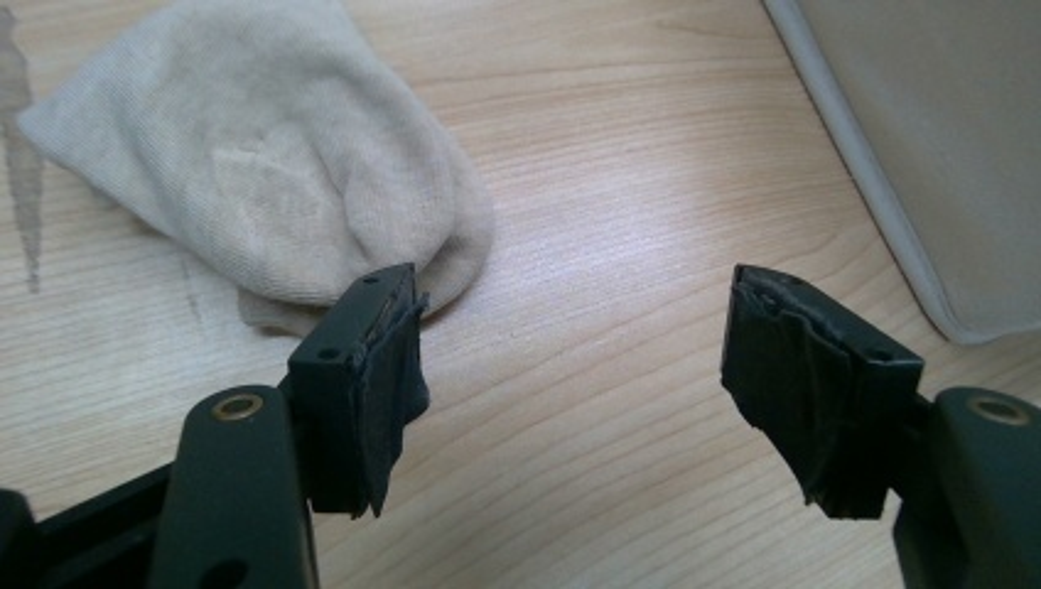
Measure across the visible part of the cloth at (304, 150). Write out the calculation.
Real size ≈ 6.6 cm
Endpoints: (189, 248), (395, 74)
Size in the image = √((395 − 189)² + (248 − 74)²) = 270 px
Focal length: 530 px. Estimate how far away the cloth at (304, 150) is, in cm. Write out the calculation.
Distance = focal length × real size / size in the image = 530 × 6.6 / 270 = 13.0 cm
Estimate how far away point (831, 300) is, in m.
0.09
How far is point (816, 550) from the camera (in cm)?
15.8
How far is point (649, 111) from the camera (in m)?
0.19
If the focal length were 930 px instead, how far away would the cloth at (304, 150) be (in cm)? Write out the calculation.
Distance = focal length × real size / size in the image = 930 × 6.6 / 270 = 22.7 cm
